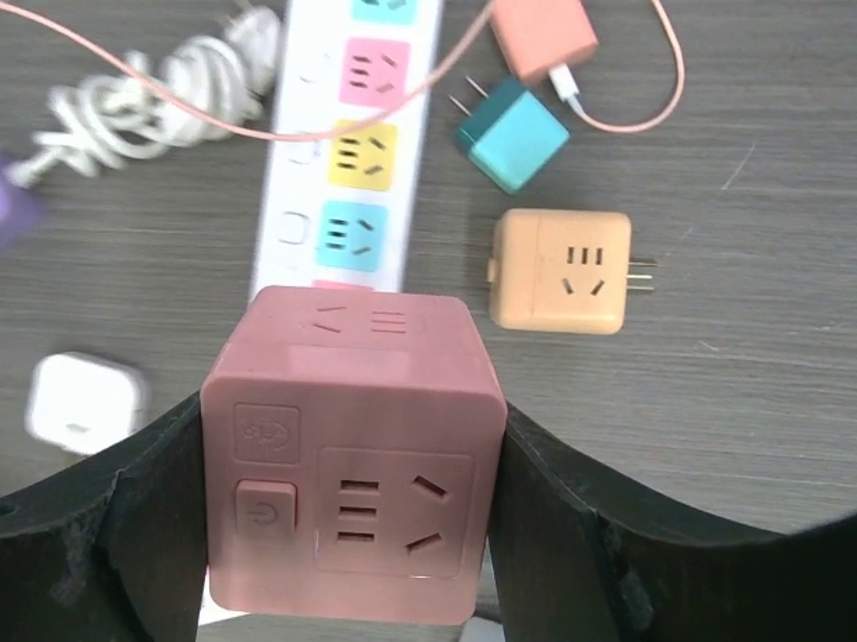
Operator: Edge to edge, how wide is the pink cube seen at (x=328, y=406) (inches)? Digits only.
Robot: 2.2
